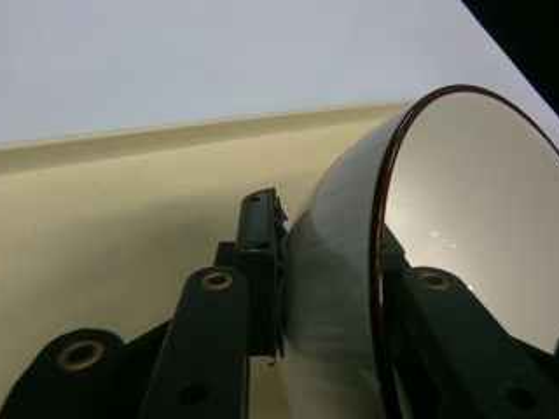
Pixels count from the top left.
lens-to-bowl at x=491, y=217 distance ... 17.5 centimetres
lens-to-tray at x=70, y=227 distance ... 15.2 centimetres
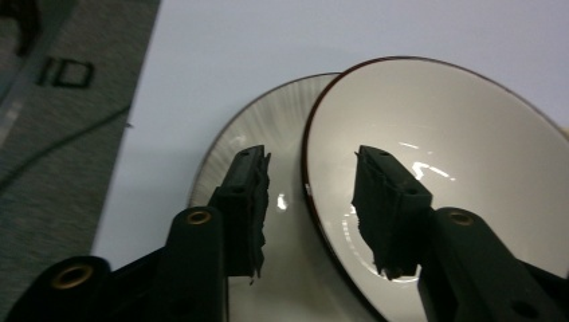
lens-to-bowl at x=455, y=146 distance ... 16.4 centimetres
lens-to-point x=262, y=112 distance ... 15.1 centimetres
